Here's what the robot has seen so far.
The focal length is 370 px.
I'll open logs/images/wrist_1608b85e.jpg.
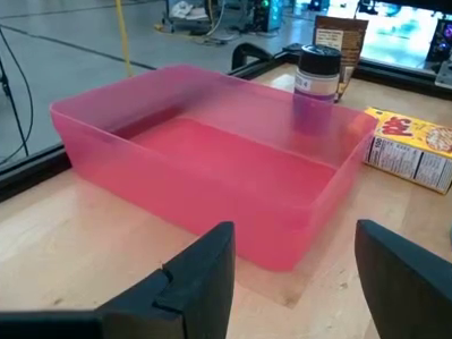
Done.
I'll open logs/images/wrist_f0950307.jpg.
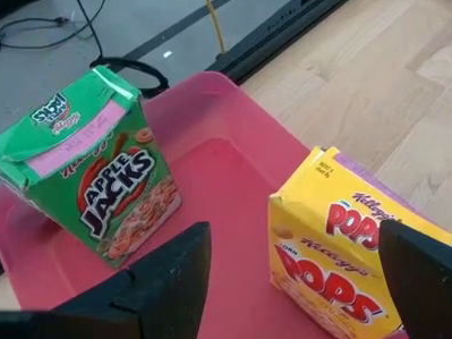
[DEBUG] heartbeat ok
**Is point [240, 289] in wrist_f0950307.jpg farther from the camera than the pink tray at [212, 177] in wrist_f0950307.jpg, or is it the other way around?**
The pink tray at [212, 177] in wrist_f0950307.jpg

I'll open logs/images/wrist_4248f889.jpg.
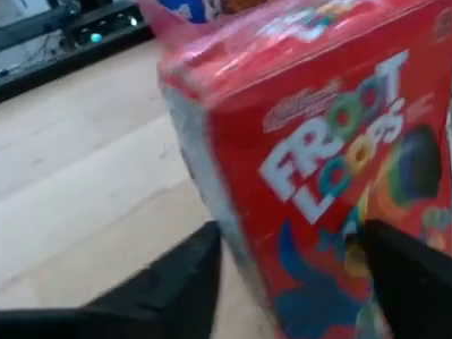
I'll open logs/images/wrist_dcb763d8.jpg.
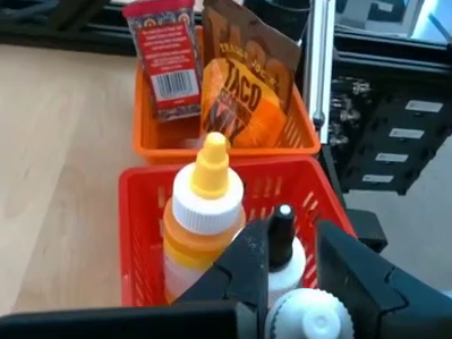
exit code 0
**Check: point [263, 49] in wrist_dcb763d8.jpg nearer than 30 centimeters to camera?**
Yes

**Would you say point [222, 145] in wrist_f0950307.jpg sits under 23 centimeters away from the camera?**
No

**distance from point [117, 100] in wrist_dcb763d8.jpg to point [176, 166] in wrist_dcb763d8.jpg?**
15.3 centimeters

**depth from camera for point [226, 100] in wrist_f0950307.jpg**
29.0 centimeters

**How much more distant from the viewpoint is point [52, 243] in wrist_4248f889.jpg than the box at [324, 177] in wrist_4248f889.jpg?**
16.6 centimeters

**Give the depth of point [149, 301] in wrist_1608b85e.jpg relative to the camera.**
6.3 centimeters

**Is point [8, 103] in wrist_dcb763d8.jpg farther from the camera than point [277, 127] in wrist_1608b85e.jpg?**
No

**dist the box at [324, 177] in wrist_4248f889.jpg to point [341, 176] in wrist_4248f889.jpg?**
0.5 centimeters

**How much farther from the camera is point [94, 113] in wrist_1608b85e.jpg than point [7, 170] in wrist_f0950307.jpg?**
18.7 centimeters

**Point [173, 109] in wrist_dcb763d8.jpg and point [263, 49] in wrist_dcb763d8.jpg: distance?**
9.7 centimeters

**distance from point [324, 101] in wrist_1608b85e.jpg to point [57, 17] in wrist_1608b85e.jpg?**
522.7 centimeters

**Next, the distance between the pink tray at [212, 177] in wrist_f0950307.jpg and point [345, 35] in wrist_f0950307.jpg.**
22.6 centimeters

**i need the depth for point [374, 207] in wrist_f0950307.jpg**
14.0 centimeters

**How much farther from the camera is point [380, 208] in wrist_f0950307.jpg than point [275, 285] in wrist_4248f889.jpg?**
4.0 centimeters

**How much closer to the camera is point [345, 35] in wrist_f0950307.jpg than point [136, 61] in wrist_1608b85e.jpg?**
307.0 centimeters

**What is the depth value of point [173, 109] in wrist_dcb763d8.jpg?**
26.9 centimeters

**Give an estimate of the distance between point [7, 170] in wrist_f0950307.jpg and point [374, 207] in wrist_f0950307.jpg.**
16.8 centimeters

